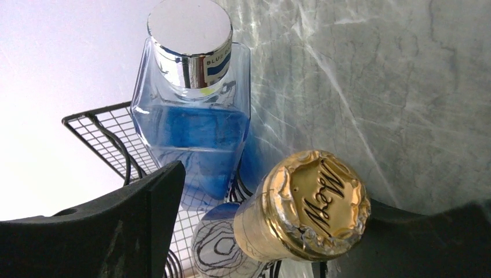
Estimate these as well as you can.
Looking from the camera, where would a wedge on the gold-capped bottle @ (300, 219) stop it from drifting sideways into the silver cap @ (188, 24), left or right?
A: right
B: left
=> B
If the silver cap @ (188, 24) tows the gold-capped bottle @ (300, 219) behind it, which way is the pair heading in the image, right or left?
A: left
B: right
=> A
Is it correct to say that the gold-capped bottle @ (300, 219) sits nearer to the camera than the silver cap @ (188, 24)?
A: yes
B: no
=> A
